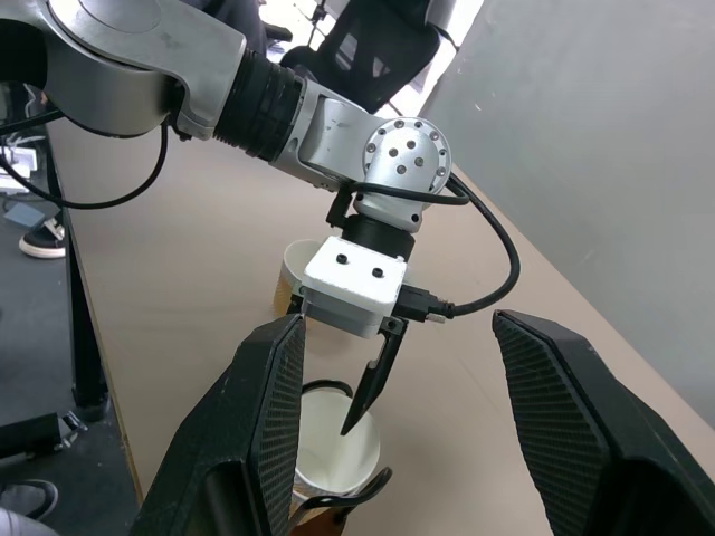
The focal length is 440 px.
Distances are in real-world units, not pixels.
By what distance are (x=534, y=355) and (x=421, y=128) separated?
0.206 metres

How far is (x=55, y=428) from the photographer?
2.993 ft

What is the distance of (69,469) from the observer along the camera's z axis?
92.4cm

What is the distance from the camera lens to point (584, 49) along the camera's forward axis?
2.882 ft

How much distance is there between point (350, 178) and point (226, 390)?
0.213 m

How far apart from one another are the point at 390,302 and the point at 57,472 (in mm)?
1035

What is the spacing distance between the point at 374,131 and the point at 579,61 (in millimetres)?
832

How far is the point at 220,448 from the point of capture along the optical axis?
0.062m

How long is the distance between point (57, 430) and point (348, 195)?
0.967 meters

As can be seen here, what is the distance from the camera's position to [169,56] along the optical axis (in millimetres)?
226

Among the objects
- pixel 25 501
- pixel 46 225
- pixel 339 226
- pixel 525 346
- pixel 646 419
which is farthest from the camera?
pixel 46 225

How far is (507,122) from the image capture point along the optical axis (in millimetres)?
999

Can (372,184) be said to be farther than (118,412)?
No

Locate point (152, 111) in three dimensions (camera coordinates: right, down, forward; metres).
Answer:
(-0.113, -0.089, 0.246)

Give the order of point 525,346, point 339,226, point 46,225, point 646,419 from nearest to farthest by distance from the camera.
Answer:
point 646,419
point 525,346
point 339,226
point 46,225

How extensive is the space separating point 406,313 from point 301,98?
0.146m

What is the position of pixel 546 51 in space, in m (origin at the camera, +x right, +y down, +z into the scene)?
(0.412, -0.463, 0.930)

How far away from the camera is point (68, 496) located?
2.944 ft

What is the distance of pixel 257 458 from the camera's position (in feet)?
0.203

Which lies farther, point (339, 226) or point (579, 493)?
point (339, 226)

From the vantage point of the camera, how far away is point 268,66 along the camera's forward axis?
0.833ft

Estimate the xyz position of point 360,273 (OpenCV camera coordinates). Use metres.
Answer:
(0.004, 0.002, 0.225)

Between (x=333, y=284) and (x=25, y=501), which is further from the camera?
(x=25, y=501)
